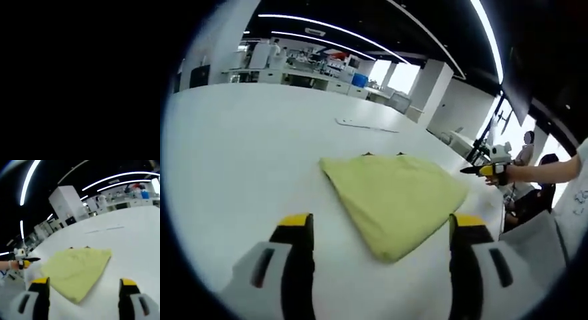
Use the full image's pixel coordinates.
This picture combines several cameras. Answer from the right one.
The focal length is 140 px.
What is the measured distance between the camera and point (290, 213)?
0.141m

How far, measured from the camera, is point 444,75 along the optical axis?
12.473ft

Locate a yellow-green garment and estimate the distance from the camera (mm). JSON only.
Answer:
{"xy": [393, 196], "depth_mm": 248}

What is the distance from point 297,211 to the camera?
5.85 inches

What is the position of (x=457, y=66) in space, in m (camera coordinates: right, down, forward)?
(2.490, -2.879, 3.361)

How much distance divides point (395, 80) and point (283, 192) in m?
6.705

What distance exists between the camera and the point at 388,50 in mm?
4567

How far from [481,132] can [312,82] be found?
5.266m

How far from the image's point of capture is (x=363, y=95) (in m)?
2.453

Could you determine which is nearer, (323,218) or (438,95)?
(323,218)

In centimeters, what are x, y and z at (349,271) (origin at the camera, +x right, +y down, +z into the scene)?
(-3.3, 12.6, 11.2)

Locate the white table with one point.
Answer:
(240, 153)

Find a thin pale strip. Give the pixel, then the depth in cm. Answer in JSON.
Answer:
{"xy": [364, 125], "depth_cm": 52.3}

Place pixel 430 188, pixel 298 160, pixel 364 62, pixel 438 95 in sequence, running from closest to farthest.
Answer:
pixel 298 160 < pixel 430 188 < pixel 438 95 < pixel 364 62

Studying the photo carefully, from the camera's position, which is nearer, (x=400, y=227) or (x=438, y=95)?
(x=400, y=227)

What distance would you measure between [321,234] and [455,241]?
14.3 centimetres

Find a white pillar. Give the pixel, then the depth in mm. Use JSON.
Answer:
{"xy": [430, 90], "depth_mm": 3978}

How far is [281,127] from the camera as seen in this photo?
0.290m

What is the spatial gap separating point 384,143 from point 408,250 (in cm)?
34.5

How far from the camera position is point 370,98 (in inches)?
132.56

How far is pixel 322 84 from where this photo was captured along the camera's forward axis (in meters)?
2.173
